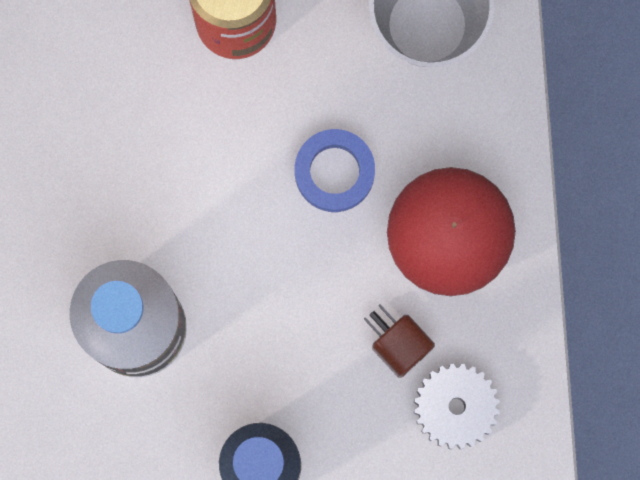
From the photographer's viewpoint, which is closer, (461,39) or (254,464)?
(254,464)

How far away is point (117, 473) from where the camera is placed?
74.93 inches

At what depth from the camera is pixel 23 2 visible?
1.931 metres

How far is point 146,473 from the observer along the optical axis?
1.903m

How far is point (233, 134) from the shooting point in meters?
1.924

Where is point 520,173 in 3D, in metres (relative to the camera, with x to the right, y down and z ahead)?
(0.131, -0.043, 1.922)

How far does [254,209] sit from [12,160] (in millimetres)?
161

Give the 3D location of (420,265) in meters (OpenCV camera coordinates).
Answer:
(0.063, 0.016, 1.852)

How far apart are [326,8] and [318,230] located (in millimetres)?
146

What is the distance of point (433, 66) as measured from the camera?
6.067ft

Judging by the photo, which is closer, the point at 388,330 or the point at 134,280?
the point at 134,280

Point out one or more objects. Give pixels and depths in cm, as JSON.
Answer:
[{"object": "plug", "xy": [400, 343], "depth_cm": 187.4}, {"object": "bottle", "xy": [128, 318], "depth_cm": 171.4}]

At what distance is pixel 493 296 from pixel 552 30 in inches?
30.21

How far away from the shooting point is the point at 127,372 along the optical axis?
183.8 cm

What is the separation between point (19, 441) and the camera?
1905 mm

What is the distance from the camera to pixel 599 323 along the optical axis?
2.618 meters

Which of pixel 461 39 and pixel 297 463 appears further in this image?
pixel 461 39

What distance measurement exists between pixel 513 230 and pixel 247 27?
0.216m
